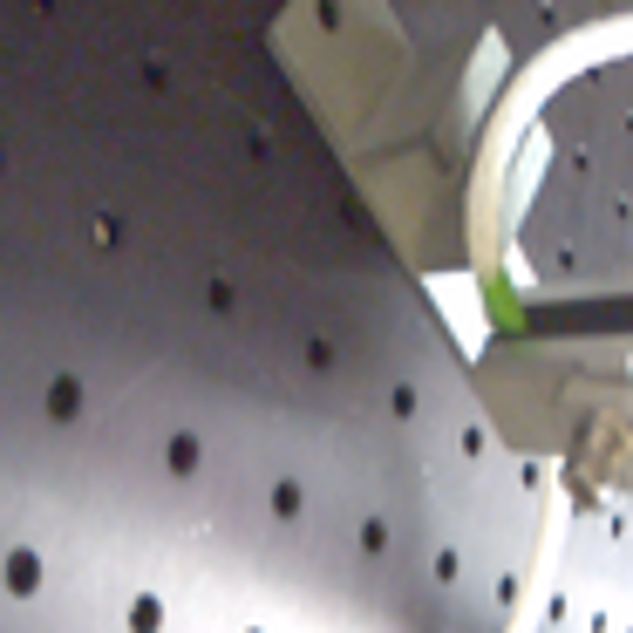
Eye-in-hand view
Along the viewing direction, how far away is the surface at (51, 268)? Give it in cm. 12.1 cm.
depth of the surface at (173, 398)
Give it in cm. 13.3 cm.
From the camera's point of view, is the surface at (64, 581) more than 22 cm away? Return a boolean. False
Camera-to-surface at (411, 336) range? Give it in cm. 16.5 cm.
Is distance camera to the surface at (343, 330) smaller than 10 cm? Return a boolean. False
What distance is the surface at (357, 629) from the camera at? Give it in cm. 15.5 cm.
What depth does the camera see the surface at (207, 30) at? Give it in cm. 13.8 cm.
